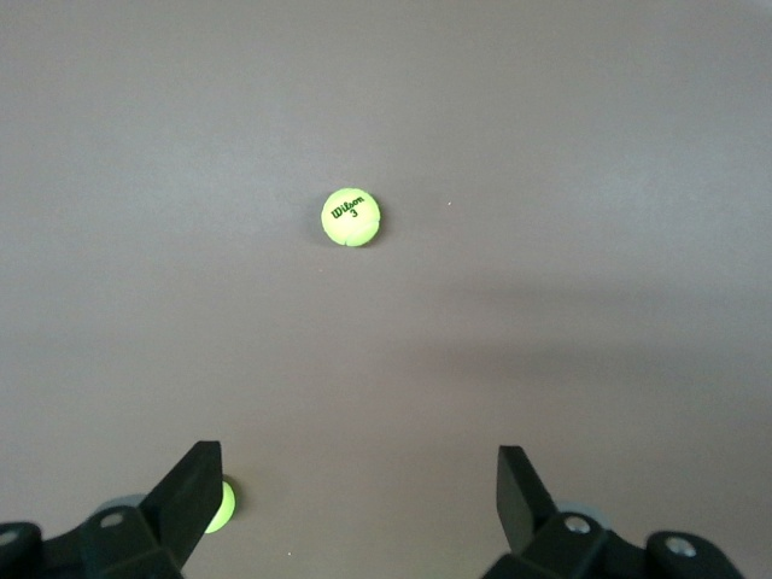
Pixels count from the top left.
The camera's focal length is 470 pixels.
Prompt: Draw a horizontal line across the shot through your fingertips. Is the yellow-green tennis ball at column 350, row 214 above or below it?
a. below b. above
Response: b

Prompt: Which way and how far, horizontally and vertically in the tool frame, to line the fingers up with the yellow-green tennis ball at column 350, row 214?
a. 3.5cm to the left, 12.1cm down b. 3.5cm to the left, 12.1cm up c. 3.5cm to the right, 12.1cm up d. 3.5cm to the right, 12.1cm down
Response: b

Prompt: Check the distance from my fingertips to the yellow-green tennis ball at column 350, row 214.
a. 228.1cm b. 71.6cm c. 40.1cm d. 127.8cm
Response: c

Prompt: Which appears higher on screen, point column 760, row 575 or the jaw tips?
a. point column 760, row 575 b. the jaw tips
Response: b

